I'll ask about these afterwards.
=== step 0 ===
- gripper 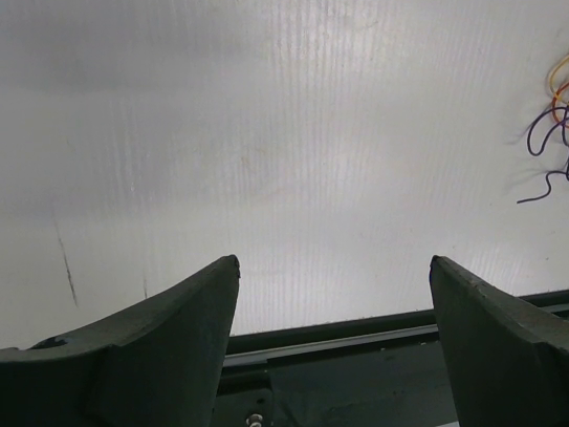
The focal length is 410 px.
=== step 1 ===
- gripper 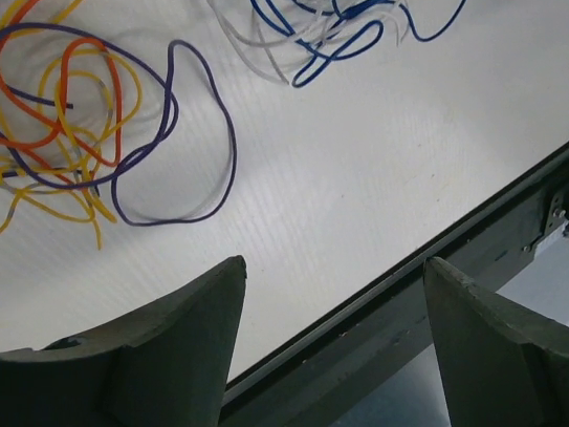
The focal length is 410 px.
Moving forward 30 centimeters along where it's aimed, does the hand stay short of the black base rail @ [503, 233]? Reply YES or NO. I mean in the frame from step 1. NO
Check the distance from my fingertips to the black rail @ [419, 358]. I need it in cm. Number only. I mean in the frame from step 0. 27
